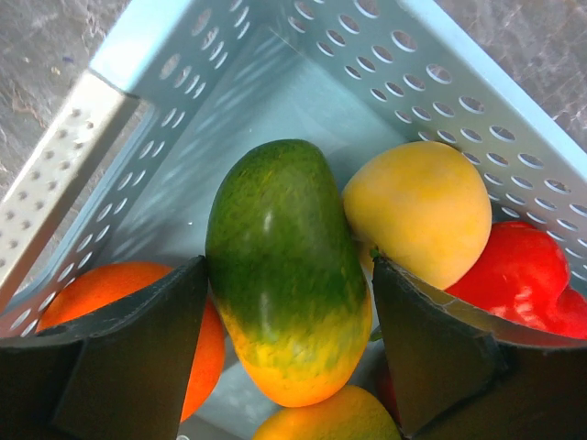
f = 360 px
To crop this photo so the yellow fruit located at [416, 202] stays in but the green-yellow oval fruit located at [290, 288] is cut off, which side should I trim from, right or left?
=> Left
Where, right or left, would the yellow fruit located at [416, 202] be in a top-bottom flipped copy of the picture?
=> Right
